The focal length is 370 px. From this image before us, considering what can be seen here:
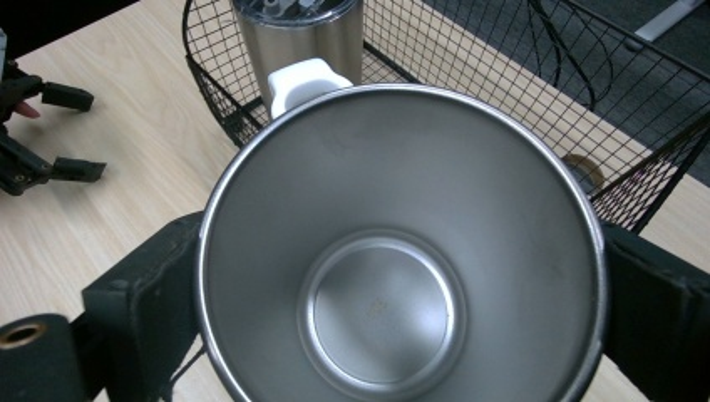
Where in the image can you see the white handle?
[305,79]

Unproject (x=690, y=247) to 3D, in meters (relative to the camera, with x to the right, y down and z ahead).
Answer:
(0.319, 0.044, 0.343)

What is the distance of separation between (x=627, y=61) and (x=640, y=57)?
0.169 ft

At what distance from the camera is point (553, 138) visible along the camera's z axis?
0.39m

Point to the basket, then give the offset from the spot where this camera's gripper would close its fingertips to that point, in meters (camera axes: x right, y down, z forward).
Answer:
[503,76], offset (0.166, -0.153, 0.314)

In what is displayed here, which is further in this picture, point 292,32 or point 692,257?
point 692,257

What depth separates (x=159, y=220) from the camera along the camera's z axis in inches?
13.55

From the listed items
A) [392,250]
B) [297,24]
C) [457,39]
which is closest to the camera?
[392,250]

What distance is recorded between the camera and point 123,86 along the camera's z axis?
1.362ft

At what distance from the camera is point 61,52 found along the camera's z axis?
436 millimetres

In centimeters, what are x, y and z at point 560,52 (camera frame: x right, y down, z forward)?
(75.5, -54.3, 132.6)

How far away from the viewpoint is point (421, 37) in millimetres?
459

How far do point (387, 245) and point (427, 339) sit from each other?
2.8 cm

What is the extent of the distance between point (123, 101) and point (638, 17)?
1827 millimetres

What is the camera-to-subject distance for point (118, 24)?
45.9 cm

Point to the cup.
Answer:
(385, 277)

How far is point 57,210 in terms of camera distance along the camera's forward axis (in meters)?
0.34

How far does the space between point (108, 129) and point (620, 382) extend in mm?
537

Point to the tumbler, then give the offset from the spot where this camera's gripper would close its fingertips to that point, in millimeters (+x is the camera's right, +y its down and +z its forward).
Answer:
(298, 32), offset (-43, -109, 109)

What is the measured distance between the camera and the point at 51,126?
0.39m

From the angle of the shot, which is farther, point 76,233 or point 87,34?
point 87,34
